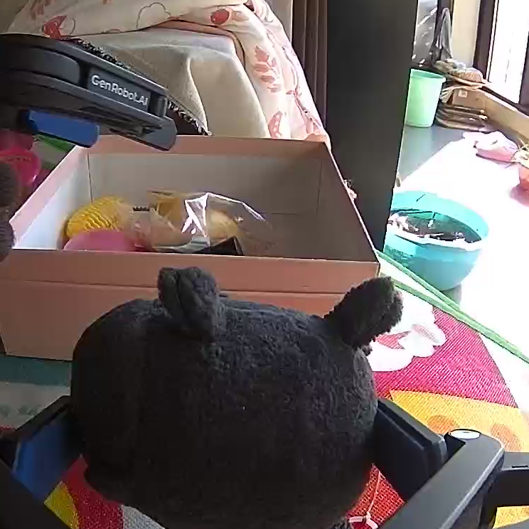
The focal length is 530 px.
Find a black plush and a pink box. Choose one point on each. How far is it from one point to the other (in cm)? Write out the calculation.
Black plush: pixel (220, 417), depth ≈ 9.4 cm
Pink box: pixel (46, 291), depth ≈ 25.7 cm
Gap in the image plane ≈ 9.0 cm
Depth gap = 25.7 - 9.4 = 16.3 cm
Distance = √(gap in the image plane² + depth gap²) = √(9.0² + 16.3²) = 18.6 cm
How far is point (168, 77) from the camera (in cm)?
46.3
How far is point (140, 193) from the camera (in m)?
0.43
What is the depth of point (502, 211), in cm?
186.3
